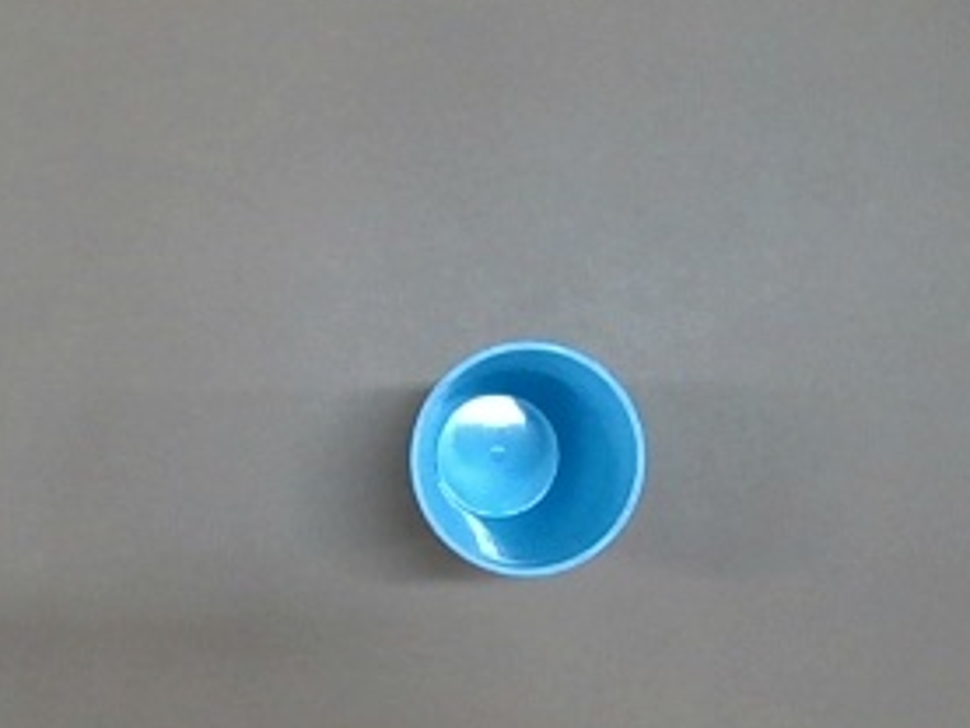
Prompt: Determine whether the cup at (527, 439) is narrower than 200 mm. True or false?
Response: true

